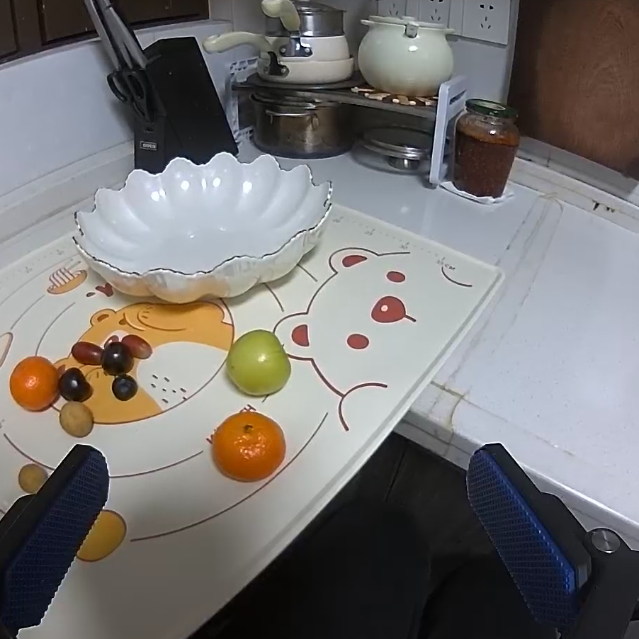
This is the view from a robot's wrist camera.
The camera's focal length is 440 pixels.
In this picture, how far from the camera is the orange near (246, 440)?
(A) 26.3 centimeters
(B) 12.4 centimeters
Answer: A
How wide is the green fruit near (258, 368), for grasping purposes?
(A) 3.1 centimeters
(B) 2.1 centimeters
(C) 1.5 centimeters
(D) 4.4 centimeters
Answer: D
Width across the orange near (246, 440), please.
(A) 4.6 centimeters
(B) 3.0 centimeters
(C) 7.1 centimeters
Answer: A
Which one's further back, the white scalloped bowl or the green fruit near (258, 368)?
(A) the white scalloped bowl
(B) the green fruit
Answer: A
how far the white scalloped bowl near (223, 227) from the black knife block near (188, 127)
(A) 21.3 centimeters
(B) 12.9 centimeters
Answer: A
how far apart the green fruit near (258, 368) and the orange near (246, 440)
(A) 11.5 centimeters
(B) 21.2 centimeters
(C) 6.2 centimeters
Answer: C
